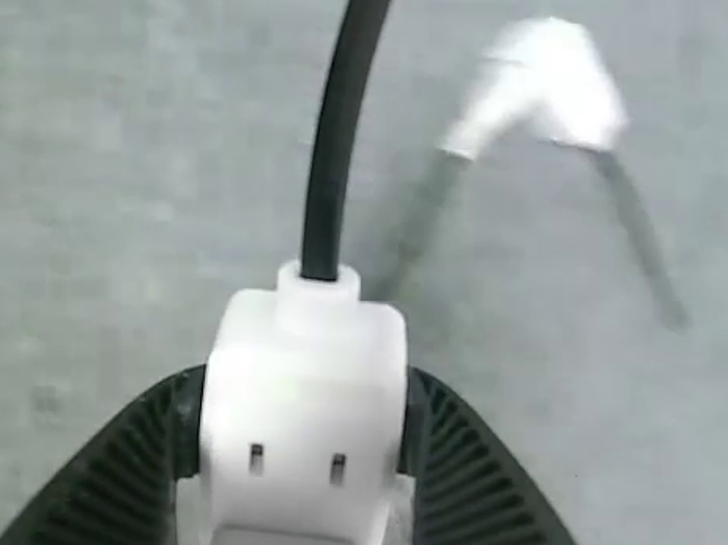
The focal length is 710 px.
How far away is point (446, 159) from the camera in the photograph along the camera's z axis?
28.7cm

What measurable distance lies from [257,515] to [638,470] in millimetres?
324

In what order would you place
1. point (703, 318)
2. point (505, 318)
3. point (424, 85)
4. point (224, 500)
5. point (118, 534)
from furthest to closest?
point (703, 318)
point (505, 318)
point (424, 85)
point (224, 500)
point (118, 534)

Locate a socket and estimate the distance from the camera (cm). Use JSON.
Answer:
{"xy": [303, 419], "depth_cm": 11.7}

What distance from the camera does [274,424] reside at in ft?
0.383

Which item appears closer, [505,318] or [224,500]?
[224,500]

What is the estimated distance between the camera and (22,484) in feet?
0.786

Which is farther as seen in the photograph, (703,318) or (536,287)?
(703,318)

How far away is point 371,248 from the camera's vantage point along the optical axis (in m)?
0.281

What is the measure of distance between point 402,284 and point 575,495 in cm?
16.6

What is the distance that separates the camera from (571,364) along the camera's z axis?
34.8 cm

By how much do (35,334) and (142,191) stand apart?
0.193 ft

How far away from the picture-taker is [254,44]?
0.241 metres

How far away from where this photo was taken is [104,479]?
0.094 m

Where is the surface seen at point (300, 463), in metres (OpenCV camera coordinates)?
(-0.011, 0.032, 0.119)

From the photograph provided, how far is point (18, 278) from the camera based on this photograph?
224mm

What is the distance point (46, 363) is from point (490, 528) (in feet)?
0.617

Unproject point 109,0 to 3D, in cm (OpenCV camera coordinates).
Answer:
(-7.8, -8.4, 21.7)
